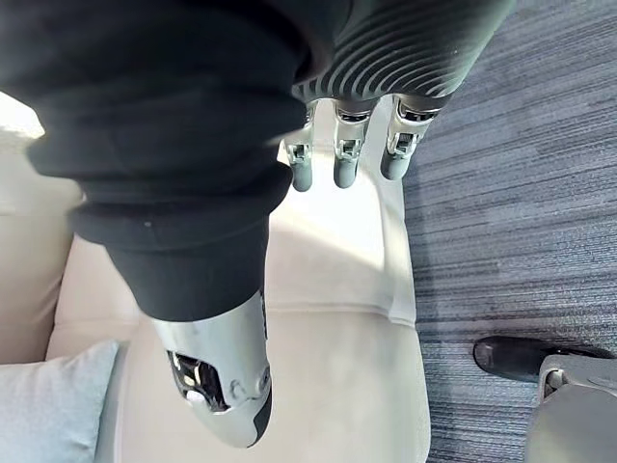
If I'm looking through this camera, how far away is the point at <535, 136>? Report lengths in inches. Its depth is about 22.9in.
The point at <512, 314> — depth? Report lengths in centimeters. 53.1cm from the camera.
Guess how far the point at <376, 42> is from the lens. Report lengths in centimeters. Maybe 6.0cm.
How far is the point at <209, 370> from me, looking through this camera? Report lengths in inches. It's roughly 2.6in from the lens.
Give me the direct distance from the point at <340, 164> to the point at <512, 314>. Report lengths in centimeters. I get 53.2cm.
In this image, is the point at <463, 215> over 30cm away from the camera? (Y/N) Y.
